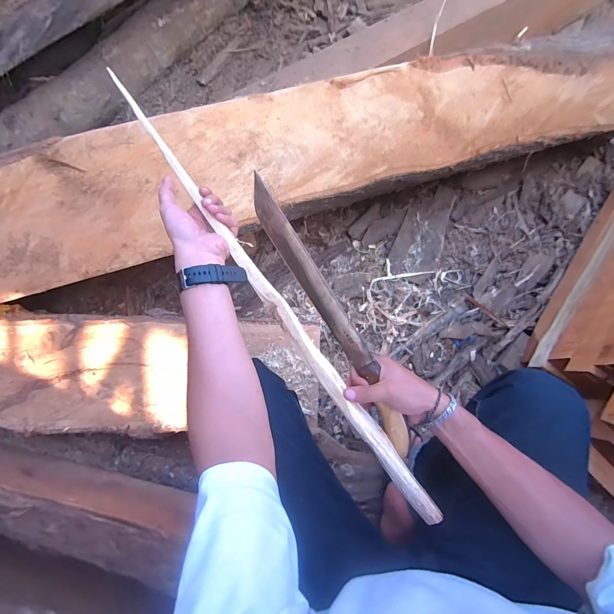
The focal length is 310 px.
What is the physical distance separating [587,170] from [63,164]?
1526 millimetres

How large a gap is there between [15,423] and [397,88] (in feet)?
3.806

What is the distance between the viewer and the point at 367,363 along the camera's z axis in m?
0.426

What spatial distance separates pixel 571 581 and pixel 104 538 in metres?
0.735

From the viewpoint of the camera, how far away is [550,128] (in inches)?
34.19

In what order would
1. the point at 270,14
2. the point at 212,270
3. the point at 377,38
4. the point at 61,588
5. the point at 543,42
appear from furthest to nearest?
1. the point at 270,14
2. the point at 377,38
3. the point at 543,42
4. the point at 61,588
5. the point at 212,270

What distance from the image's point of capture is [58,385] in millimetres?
714

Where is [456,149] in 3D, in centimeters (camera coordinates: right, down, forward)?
(39.1, -41.1, 81.9)

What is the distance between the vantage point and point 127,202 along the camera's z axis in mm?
689

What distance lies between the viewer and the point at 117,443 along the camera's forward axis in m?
0.775

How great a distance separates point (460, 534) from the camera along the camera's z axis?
46.7 cm

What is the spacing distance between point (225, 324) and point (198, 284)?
0.190 feet

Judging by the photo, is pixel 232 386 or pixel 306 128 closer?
pixel 232 386

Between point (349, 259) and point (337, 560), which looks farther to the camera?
point (349, 259)

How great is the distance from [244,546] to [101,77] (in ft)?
4.394

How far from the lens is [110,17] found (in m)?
1.025

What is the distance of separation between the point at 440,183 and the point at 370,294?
1.476 ft

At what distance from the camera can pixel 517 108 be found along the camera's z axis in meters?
0.804

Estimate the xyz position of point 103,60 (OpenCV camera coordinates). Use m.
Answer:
(-0.639, -0.772, 0.985)

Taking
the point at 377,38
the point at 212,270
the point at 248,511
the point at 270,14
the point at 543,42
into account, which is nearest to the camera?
the point at 248,511

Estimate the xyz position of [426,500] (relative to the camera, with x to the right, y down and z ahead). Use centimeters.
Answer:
(15.1, 24.5, 39.7)

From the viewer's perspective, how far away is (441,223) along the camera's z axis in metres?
1.024

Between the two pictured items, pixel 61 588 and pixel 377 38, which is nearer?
pixel 61 588
